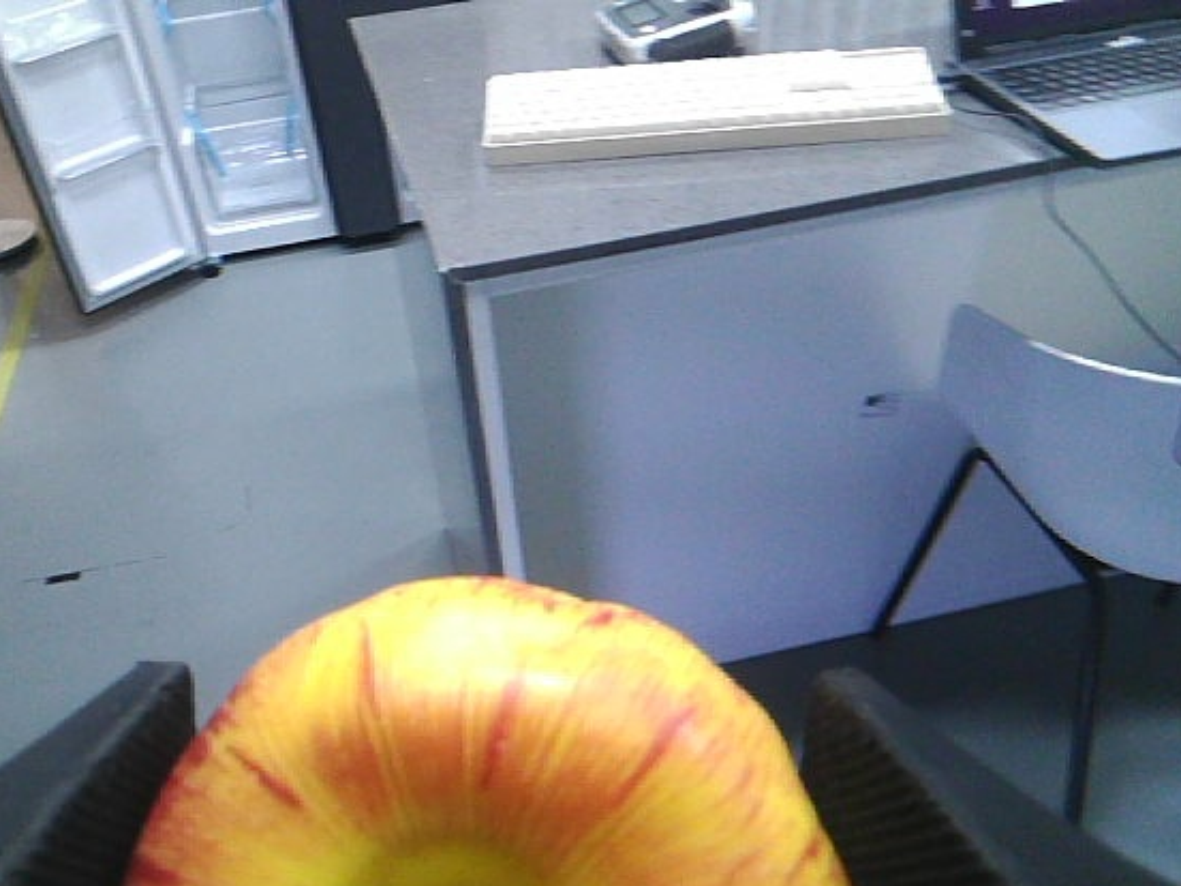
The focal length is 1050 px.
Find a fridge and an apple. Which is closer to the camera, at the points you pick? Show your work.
Fridge: pixel (159, 123), depth ≈ 270.2 cm
Apple: pixel (482, 803), depth ≈ 9.2 cm
Depths: 9.2 < 270.2
Answer: apple
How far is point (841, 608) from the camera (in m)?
1.70
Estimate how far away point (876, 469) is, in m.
1.52
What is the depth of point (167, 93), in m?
2.72
